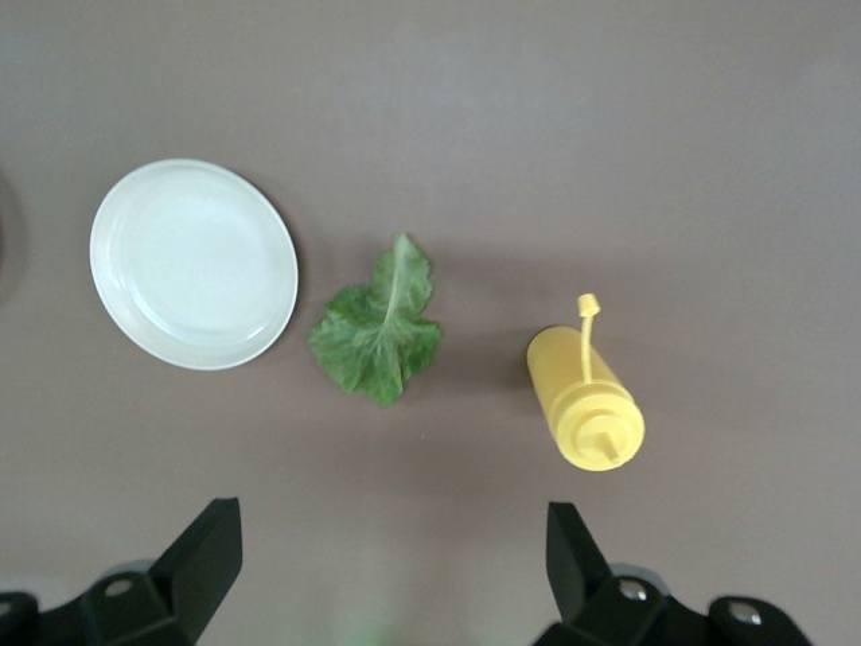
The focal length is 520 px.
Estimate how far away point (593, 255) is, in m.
0.491
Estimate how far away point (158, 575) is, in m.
0.114
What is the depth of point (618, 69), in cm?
44.5
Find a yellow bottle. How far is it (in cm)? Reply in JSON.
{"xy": [584, 397], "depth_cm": 36.2}
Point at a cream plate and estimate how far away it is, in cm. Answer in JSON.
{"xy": [194, 261], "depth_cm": 50.6}
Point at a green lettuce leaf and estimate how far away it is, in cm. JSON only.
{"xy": [381, 330], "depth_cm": 50.2}
